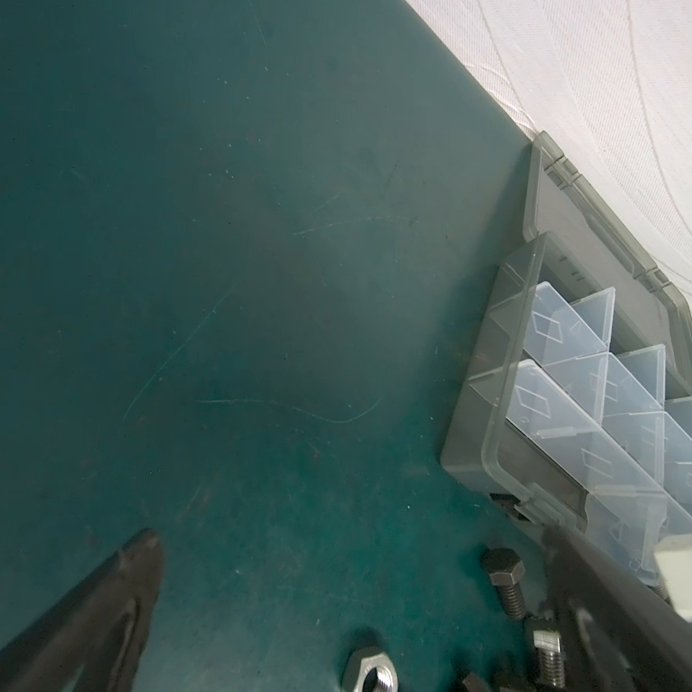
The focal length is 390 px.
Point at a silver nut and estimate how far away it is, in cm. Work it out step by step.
Pixel: (367, 661)
Opposite edges: (345, 669), (394, 669)
Span in pixels = 394 - 345 = 49 px
True span ≈ 2.4 cm
Distance from the camera = focal length × true span / span in pixels = 390 × 2.4 / 49 = 19.1 cm
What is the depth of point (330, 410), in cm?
22.1
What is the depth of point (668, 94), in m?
0.379
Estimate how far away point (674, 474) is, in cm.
33.2
